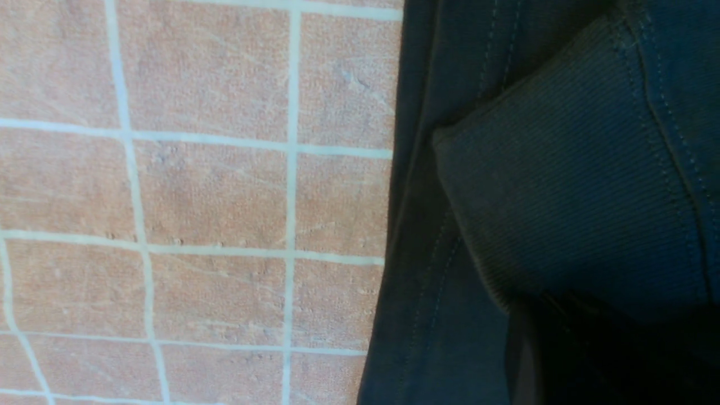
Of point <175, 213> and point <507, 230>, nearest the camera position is point <507, 230>.
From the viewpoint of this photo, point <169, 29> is 135mm away.
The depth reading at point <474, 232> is 140mm.
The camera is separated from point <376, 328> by 179mm.
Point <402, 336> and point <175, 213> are 87mm apart.
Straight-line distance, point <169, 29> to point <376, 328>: 115mm.
